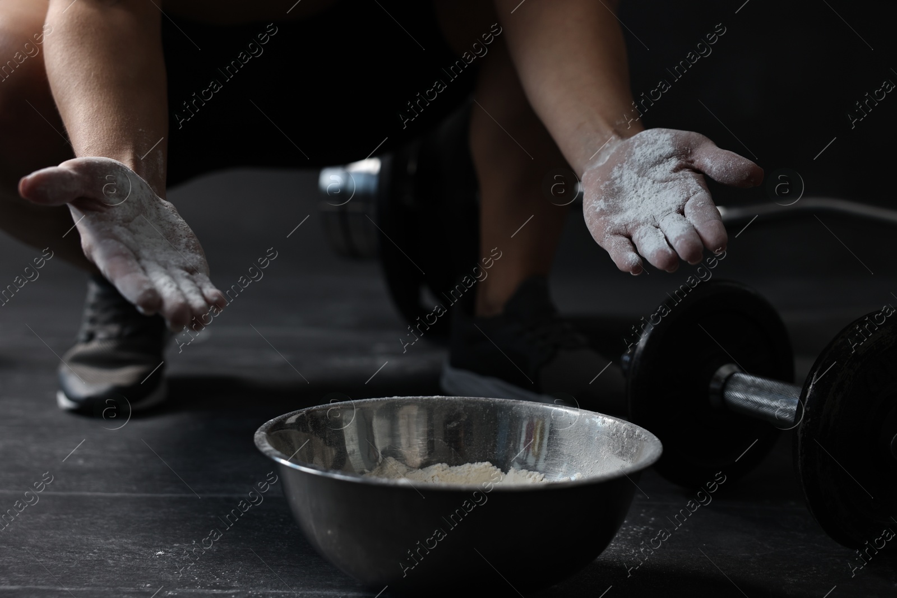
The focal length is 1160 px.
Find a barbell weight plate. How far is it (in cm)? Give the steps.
Location: (690, 374)
Endpoints: (685, 485), (723, 281)
Size in pixels = √((723 - 685)² + (485 - 281)²) = 208 px
Actual size ≈ 18.0 cm
Distance from the camera = focal length × actual size / size in pixels = 1160 × 18.0 / 208 = 100.4 cm
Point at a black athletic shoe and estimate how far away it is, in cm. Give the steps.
Location: (530, 357)
Endpoints: (451, 335), (623, 380)
Size in pixels = √((623 - 451)² + (380 - 335)²) = 178 px
Actual size ≈ 18.5 cm
Distance from the camera = focal length × actual size / size in pixels = 1160 × 18.5 / 178 = 120.6 cm
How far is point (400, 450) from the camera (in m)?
0.913
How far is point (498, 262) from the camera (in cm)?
126.0
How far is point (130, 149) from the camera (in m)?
0.888
